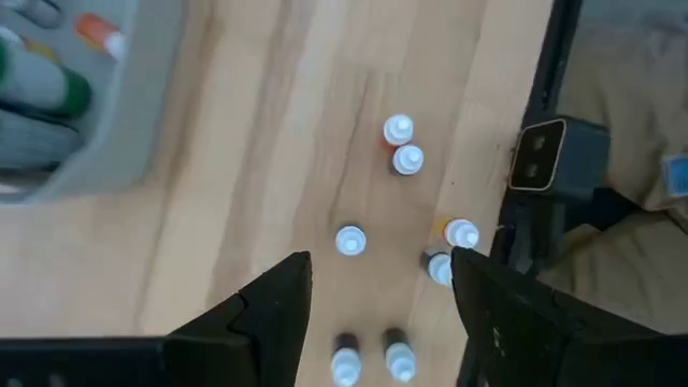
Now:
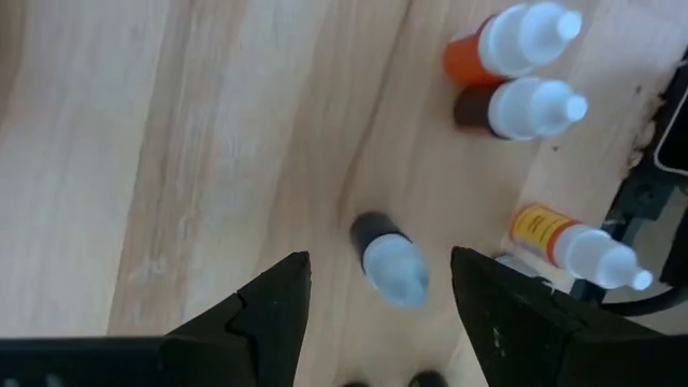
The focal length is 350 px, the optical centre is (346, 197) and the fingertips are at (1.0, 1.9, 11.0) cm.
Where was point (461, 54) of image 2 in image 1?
[381, 136]
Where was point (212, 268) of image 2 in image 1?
[263, 256]
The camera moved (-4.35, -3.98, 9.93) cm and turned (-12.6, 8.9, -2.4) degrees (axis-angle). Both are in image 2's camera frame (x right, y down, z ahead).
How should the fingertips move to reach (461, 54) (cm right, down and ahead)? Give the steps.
Match in image 1: (381, 136)
Lens distortion: small
Corrected for the turn = (381, 136) rotated by (12.6, -8.9, 2.4) degrees = (331, 53)
Disparity in x = 331 - 461 = -130 px
Pixels from centre = 331 - 346 = -15 px
Depth = (focal length · move right - pixels from centre · move ahead) / disparity = (350 · (-4.35) - (-15) · 9.93) / (-130) = (-1522.5 - (-148.95)) / (-130) = -1373.55 / (-130) = 10.6 cm
Right of the camera = (x - centre x) · depth / focal length = (461 - 346) · 10.6 / 350 = 3.5 cm
Down from the camera = (y - centre y) · depth / focal length = (54 - 197) · 10.6 / 350 = -4.3 cm
From the fingertips = (right, down, depth) - fingertips = (3.5, -4.3, 10.6) - (1.0, 1.9, 11.0) = (2.5, -6.2, -0.4) cm
Would closing now pinch that exact spot? no
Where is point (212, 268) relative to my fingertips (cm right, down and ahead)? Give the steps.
Match in image 1: (263, 256)
Lens distortion: small
Corrected for the turn = (263, 256) rotated by (12.6, -8.9, 2.4) degrees = (203, 175)
Disparity in y = 175 - 268 = -93 px
Pixels from centre = 175 - 197 = -22 px
Depth = (focal length · move down - pixels from centre · move ahead) / disparity = (350 · (-3.98) - (-22) · 9.93) / (-93) = (-1393 - (-218.46)) / (-93) = -1174.54 / (-93) = 12.6 cm
Right of the camera = (x - centre x) · depth / focal length = (212 - 346) · 12.6 / 350 = -4.8 cm
Down from the camera = (y - centre y) · depth / focal length = (268 - 197) · 12.6 / 350 = 2.6 cm
From the fingertips = (right, down, depth) - fingertips = (-4.8, 2.6, 12.6) - (1.0, 1.9, 11.0) = (-5.8, 0.7, 1.6) cm
Would closing now pinch that exact spot? no
